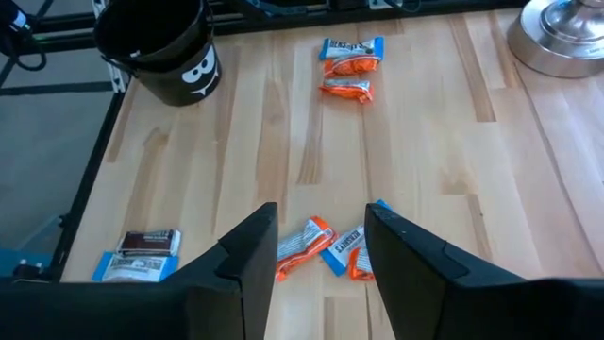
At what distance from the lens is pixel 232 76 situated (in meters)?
0.477

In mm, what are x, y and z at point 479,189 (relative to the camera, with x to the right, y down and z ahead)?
(206, 24, 347)

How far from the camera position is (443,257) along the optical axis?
0.216 ft

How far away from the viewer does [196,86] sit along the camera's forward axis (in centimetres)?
43.4

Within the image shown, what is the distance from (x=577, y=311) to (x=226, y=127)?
0.427 m

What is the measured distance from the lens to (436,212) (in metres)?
0.342

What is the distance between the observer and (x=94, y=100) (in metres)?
1.684

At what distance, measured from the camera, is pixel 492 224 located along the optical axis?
32.8 cm

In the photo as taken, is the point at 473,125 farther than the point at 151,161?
No

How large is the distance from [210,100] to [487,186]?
38.6cm

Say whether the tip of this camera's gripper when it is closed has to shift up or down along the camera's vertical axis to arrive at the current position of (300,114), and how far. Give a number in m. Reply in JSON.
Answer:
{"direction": "up", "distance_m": 0.092}

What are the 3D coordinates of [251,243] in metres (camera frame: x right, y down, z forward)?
(-0.012, 0.018, 0.075)

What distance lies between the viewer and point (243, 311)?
63 millimetres

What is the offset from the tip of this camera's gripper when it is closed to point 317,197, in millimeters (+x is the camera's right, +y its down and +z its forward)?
(11, 17, 260)

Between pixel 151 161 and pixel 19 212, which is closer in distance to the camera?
pixel 151 161

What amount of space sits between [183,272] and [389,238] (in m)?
0.052

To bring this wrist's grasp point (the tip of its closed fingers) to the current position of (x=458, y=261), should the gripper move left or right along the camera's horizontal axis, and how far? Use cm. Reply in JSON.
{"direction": "right", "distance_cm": 2.3}

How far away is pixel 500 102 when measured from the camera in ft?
1.289

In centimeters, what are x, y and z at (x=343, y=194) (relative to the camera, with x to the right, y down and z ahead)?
(5.2, 3.1, 36.7)

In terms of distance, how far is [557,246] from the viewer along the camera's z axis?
310mm

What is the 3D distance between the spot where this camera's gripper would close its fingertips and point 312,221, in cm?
24.3

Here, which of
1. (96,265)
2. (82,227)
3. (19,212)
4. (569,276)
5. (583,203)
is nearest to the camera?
(569,276)

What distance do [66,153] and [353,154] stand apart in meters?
1.697

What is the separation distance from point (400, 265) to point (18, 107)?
93.42 inches

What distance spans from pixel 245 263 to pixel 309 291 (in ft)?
0.924

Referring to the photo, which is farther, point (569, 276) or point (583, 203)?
point (583, 203)

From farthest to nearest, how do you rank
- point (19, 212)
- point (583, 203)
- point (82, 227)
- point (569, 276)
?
1. point (19, 212)
2. point (82, 227)
3. point (583, 203)
4. point (569, 276)
